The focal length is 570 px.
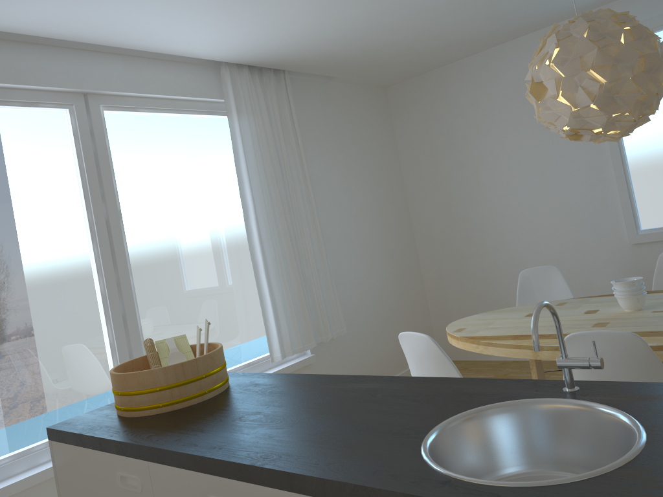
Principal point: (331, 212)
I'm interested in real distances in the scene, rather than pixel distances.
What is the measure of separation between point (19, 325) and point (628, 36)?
3.21 meters

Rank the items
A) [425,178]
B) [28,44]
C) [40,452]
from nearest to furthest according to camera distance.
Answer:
1. [40,452]
2. [28,44]
3. [425,178]

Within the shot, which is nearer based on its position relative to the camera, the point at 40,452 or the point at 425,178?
the point at 40,452

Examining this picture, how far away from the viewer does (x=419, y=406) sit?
1.38 metres

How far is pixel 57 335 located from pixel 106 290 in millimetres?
343

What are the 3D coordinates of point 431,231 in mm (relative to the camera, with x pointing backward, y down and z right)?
(-5454, 181, 952)

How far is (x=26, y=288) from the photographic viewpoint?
116 inches

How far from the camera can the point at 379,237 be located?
16.9ft

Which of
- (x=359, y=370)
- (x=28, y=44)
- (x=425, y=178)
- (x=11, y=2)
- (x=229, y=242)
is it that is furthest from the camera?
(x=425, y=178)

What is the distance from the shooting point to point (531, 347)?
2.62m

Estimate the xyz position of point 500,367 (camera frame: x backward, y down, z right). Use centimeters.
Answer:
(-492, 133, 145)

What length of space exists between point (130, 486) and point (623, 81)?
7.99 feet

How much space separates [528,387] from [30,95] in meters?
2.90

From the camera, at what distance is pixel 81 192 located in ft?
10.6

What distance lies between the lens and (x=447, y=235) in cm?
535

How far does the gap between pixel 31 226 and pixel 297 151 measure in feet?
6.60

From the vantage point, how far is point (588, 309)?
3.15 metres

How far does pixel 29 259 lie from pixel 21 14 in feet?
4.00

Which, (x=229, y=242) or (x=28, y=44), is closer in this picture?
(x=28, y=44)

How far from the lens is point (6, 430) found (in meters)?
2.77

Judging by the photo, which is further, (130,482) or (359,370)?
(359,370)

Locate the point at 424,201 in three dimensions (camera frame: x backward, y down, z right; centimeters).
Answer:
(-547, -10, 89)

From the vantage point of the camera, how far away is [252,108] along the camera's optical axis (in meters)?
4.14
